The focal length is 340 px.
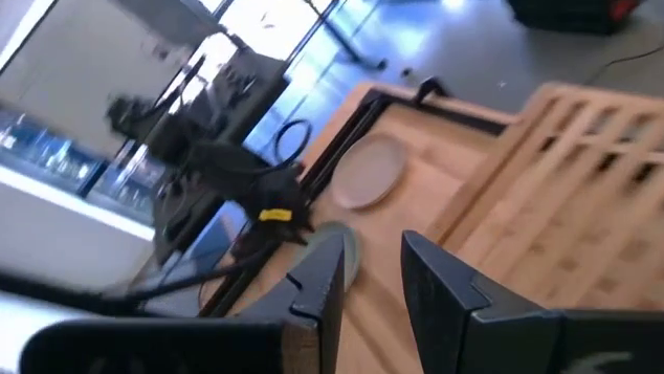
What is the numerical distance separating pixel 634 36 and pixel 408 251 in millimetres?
1897

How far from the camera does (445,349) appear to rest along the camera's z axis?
0.069m

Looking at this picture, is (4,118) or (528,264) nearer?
(528,264)

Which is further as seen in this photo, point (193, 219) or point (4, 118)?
point (4, 118)

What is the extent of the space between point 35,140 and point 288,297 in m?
3.958

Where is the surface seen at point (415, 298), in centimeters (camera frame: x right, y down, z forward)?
(2.1, 2.8, 8.6)

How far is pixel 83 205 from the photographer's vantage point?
3.344 m

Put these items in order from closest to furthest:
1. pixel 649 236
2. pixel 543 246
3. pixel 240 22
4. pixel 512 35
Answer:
1. pixel 649 236
2. pixel 543 246
3. pixel 512 35
4. pixel 240 22

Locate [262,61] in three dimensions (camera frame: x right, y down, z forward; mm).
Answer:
(-241, -436, 1183)

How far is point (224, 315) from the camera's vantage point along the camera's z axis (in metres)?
0.847

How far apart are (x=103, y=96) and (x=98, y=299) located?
2.858m

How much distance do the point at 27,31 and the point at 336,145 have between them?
2.963m

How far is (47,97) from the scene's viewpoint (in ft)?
9.123

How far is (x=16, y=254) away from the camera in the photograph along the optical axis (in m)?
3.166

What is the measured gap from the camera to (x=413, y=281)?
0.285 ft

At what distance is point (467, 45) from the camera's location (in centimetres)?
207.4

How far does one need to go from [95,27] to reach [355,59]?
81.07 inches

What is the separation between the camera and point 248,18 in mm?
3225

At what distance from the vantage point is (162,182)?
4.688 feet

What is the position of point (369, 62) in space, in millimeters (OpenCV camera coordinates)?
(307, -1026, 2788)

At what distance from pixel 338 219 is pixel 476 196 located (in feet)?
1.360

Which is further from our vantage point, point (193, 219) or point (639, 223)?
point (193, 219)

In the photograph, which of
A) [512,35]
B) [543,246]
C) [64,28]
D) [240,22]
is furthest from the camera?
[240,22]
